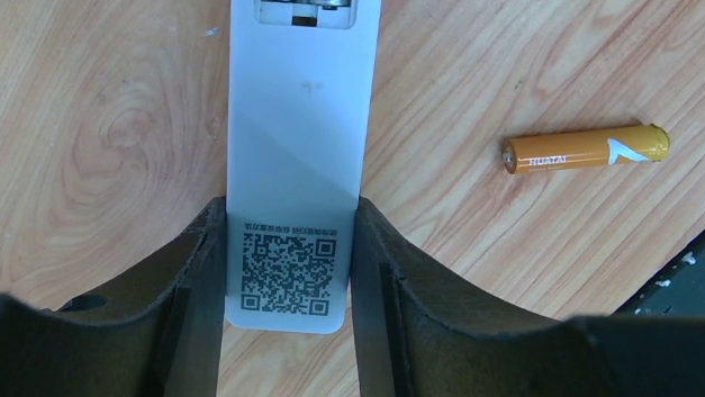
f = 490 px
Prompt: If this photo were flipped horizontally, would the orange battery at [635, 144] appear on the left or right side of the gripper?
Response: Left

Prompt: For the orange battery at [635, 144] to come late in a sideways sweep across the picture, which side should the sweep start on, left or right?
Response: Left

